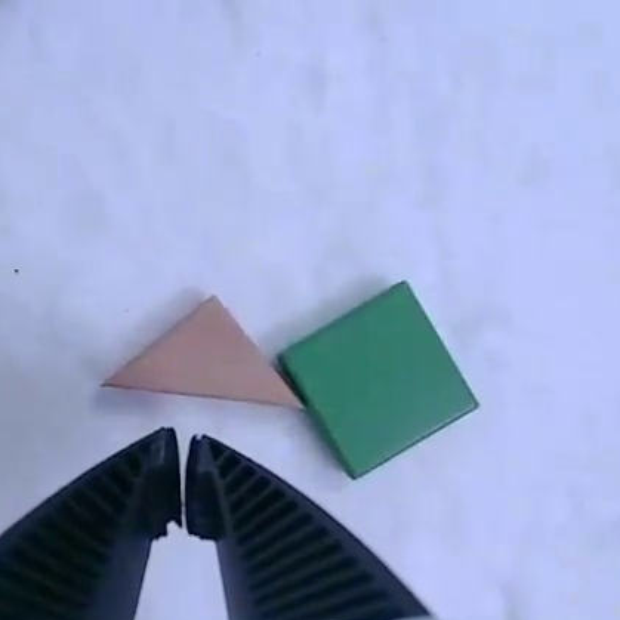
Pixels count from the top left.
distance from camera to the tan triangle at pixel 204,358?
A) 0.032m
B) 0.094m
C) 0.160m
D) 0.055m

C

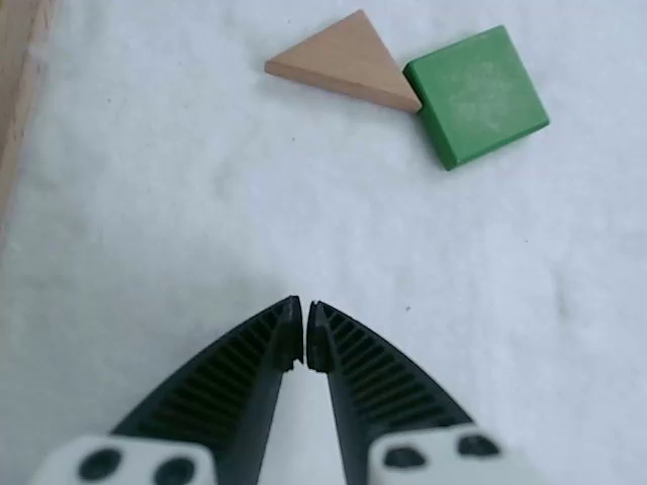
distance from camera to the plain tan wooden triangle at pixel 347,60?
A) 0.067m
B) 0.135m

B

